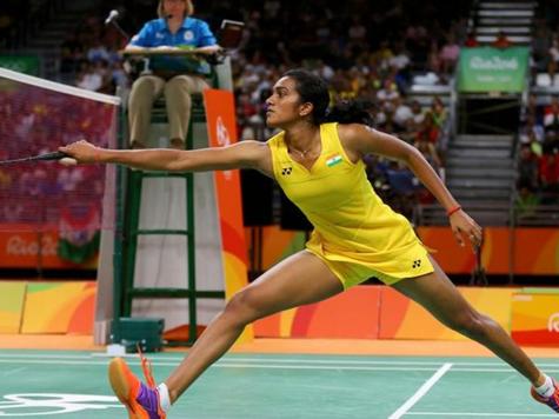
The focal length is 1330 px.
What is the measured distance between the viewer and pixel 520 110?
81.1 feet

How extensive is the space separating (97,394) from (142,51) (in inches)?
163

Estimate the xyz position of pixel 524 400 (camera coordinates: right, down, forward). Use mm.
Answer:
(1646, 1286, 8958)

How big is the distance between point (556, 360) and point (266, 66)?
16.3 metres

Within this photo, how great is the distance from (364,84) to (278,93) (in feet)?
61.0

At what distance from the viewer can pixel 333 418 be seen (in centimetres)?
808

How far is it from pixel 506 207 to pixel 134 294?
9.65 metres

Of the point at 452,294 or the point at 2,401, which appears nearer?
the point at 452,294

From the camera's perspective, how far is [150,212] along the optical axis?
43.6 ft

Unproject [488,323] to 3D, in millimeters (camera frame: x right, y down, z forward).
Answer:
(1115, 605, 7090)

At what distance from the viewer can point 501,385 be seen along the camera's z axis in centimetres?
988

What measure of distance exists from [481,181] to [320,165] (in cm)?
1708

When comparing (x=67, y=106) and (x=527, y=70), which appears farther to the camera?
(x=527, y=70)

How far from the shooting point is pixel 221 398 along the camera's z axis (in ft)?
29.4

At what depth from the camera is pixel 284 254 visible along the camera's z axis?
68.1ft

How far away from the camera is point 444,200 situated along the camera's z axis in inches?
267

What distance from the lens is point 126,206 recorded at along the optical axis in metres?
12.9

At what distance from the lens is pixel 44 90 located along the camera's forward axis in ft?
38.5

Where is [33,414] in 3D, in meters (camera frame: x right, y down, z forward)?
(-1.49, 1.24, 8.00)

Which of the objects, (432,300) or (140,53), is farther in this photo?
(140,53)

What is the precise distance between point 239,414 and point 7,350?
4.92 m

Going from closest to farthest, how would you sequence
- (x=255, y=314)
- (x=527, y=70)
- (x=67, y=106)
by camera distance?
1. (x=255, y=314)
2. (x=67, y=106)
3. (x=527, y=70)

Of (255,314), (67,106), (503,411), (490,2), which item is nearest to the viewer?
(255,314)
